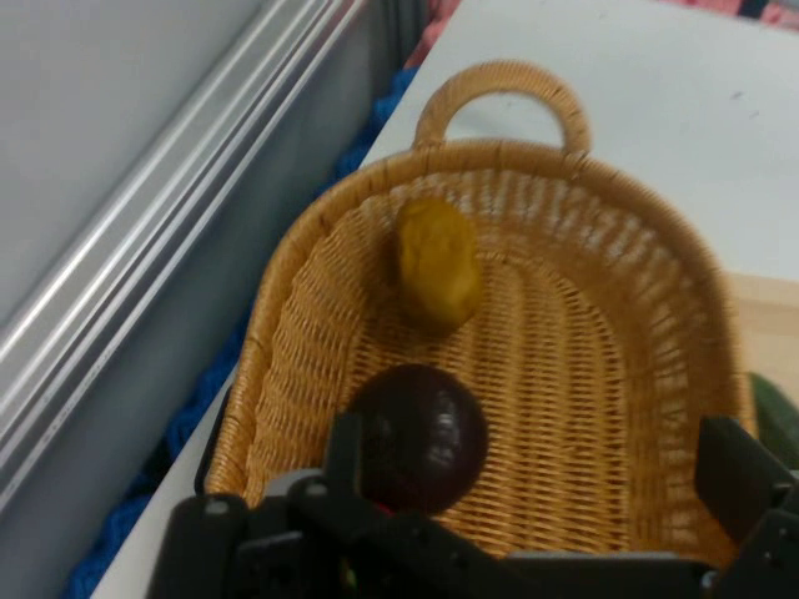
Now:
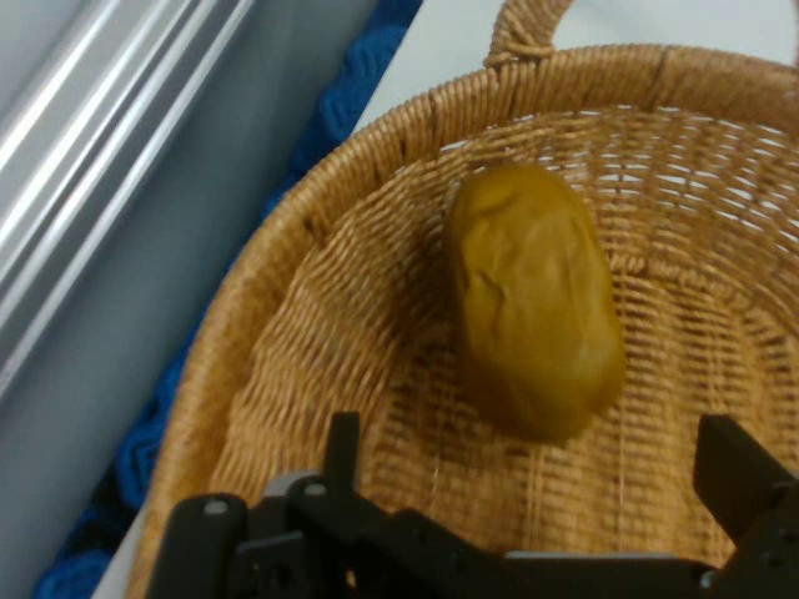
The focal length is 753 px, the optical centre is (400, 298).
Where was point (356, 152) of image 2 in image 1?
[347, 185]
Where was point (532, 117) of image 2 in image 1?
[438, 175]
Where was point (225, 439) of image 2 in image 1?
[279, 321]
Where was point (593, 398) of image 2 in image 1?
[464, 303]
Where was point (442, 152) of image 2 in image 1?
[391, 191]
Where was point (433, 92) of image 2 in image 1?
[386, 158]
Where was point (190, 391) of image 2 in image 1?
[265, 290]
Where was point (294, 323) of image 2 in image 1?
[312, 274]
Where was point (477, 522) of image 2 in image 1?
hidden
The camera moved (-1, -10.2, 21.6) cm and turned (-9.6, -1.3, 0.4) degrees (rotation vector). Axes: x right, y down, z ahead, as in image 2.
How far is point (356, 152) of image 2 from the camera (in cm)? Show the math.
Match in image 1: (347, 185)
Lens distortion: small
With the camera's turn undone = (347, 185) rotated by (9.6, 1.3, -0.4) degrees = (361, 52)
Shift in y = 52 − 152 = -100 px
Pixels from centre = 52 − 298 = -246 px
Depth = (focal length × move down − pixels from centre × move ahead) / shift = (753 × (-10.2) − (-246) × 21.6) / (-100) = (-7680.6 − (-5313.6)) / (-100) = -2367 / (-100) = 23.7 cm
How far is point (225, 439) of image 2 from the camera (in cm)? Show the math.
Match in image 1: (279, 321)
Lens distortion: small
With the camera's turn undone = (279, 321) rotated by (9.6, 1.3, -0.4) degrees = (295, 195)
Shift in y = 195 − 439 = -244 px
Pixels from centre = 195 − 298 = -103 px
Depth = (focal length × move down − pixels from centre × move ahead) / shift = (753 × (-10.2) − (-103) × 21.6) / (-244) = (-7680.6 − (-2224.8)) / (-244) = -5455.8 / (-244) = 22.4 cm
